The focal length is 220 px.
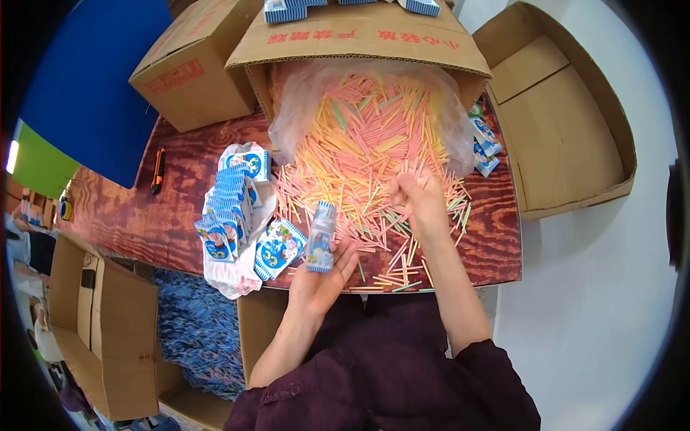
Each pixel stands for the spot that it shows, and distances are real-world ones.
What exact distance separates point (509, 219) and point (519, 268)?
12.5 cm

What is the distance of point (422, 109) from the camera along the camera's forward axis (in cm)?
40.9

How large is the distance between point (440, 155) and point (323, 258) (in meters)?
0.326

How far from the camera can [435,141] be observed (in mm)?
419

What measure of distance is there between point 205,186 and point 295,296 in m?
0.358

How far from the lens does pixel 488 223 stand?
0.435 m

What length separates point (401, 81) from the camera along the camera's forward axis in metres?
0.394

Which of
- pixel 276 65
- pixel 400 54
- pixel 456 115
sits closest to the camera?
pixel 400 54

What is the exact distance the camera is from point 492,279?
40.6 centimetres

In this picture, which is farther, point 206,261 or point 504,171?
point 504,171

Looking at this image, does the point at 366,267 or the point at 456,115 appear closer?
the point at 456,115

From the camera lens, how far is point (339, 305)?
20.70 inches

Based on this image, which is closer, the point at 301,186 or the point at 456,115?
the point at 456,115

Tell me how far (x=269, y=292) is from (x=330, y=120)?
388 mm

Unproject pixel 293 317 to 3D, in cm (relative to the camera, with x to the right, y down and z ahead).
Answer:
(-7.8, 15.6, 30.5)

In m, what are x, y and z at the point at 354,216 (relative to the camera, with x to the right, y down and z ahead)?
(0.016, 0.004, 0.424)

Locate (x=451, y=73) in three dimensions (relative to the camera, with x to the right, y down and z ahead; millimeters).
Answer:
(209, -278, 336)

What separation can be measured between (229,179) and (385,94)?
35.3cm

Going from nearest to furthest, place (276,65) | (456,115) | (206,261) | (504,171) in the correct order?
(456,115), (276,65), (206,261), (504,171)

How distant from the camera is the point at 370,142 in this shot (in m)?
0.422

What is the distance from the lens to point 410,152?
1.392 ft

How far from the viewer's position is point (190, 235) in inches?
17.02

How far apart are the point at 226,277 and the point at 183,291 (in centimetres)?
30.4
